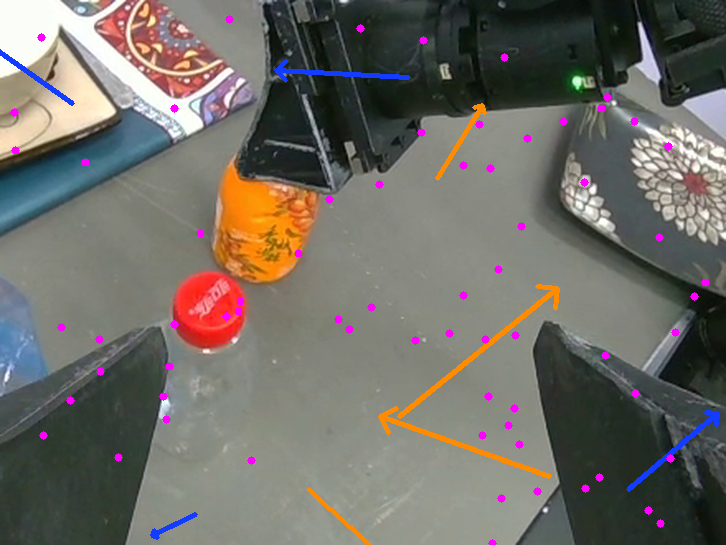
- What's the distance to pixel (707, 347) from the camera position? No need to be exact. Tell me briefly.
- About 527 mm.
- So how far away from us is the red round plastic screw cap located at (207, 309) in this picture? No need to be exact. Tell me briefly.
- It's roughly 261 mm from the lens.
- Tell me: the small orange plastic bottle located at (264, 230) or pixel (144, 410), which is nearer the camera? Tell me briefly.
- Should be pixel (144, 410).
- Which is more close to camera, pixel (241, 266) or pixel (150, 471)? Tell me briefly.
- That would be pixel (150, 471).
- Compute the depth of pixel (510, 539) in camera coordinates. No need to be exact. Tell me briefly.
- About 418 mm from the camera.
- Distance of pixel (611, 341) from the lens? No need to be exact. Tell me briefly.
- Roughly 522 mm.
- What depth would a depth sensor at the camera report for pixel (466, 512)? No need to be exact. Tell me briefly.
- Close to 418 mm.
